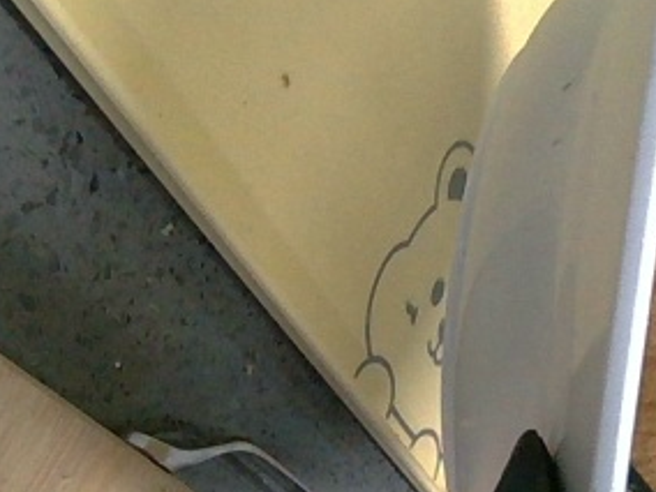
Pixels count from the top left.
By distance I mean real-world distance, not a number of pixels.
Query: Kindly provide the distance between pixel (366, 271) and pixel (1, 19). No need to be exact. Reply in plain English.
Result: The distance from pixel (366, 271) to pixel (1, 19) is 12 centimetres.
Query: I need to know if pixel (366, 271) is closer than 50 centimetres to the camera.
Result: Yes
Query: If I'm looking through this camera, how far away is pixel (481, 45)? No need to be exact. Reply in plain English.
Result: Pixel (481, 45) has a depth from the camera of 29 centimetres.
